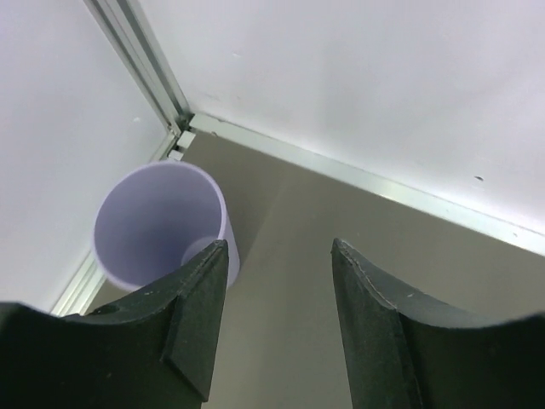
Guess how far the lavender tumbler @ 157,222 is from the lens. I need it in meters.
0.268m
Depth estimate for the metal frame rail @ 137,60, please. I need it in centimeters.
33.2cm
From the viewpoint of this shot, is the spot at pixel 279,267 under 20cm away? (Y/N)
N
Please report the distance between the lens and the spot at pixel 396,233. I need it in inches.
12.9in
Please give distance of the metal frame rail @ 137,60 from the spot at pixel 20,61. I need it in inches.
4.2in
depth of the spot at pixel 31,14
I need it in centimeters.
24.1cm
